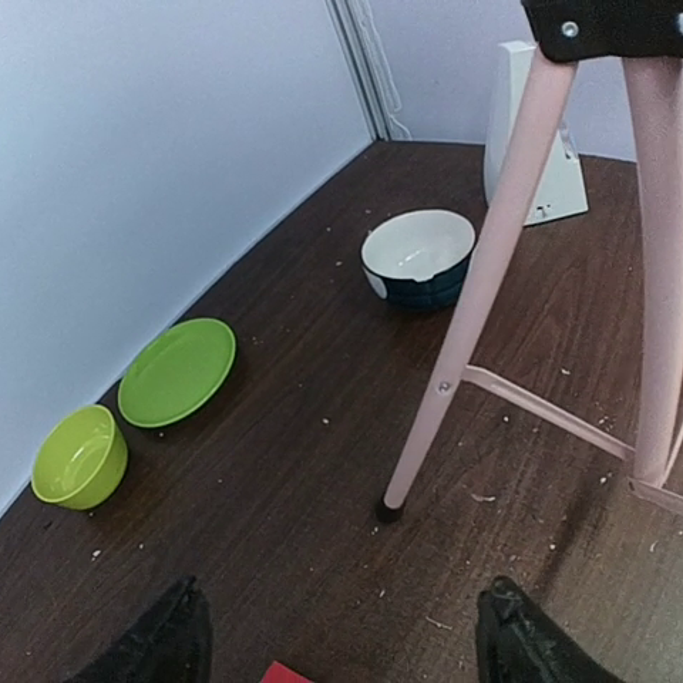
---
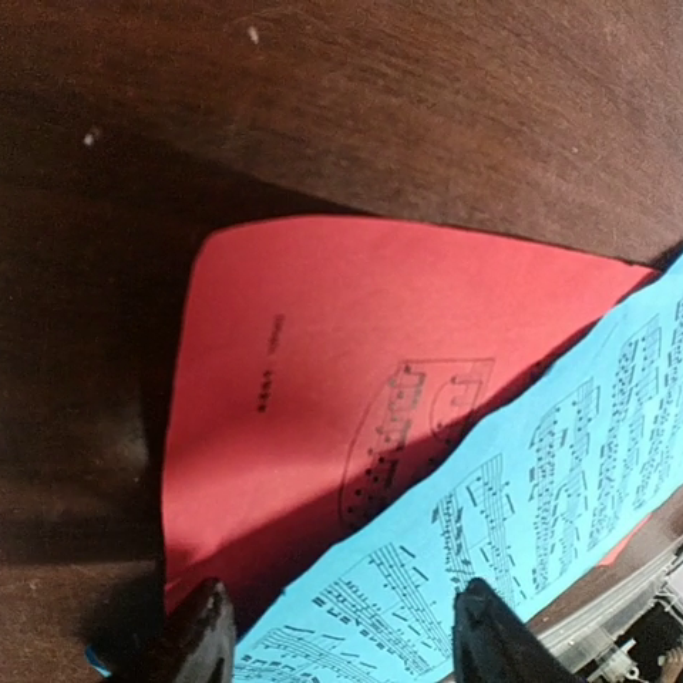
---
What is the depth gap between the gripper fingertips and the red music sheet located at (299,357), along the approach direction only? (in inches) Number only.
0.6
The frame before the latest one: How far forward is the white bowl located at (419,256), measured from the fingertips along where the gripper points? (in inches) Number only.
16.7
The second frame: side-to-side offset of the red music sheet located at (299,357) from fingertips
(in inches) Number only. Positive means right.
-0.3
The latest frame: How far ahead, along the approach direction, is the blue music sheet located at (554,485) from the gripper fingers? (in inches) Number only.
2.6
